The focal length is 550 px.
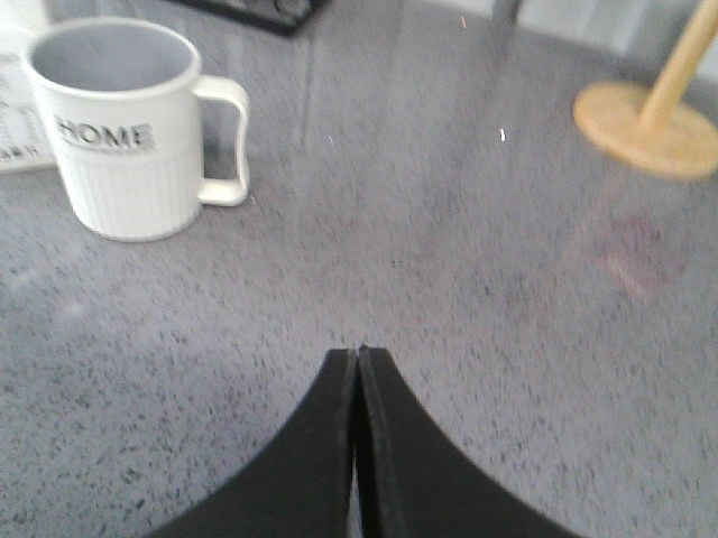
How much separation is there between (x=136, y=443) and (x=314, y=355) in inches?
3.64

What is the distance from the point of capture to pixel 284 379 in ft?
0.910

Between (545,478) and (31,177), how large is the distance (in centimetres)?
34.0

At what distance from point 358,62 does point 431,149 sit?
0.473ft

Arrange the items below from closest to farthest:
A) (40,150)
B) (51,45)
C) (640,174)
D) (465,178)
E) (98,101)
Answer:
(98,101) → (51,45) → (40,150) → (465,178) → (640,174)

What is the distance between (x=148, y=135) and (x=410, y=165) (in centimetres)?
20.5

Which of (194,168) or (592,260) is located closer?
(194,168)

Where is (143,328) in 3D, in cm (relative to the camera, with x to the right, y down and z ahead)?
(-10.9, 3.8, 28.6)

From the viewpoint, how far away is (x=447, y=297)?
33.3 cm

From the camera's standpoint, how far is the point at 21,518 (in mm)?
217

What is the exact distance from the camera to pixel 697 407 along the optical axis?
30.5 cm

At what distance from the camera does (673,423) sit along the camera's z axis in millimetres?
296

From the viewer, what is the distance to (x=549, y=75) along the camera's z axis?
0.569 m

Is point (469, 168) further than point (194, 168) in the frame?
Yes

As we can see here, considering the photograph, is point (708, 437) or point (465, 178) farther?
point (465, 178)

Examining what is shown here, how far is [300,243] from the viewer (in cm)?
34.6

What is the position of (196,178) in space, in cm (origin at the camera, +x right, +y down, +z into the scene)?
(-9.4, -4.6, 33.0)

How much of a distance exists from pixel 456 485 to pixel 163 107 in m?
0.256

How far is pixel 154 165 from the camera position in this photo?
0.294 m

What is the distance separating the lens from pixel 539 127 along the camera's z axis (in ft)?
1.617

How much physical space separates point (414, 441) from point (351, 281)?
0.830 ft

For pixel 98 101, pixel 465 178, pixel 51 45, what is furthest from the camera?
pixel 465 178

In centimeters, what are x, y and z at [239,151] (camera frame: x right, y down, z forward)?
(-6.9, -6.2, 32.9)
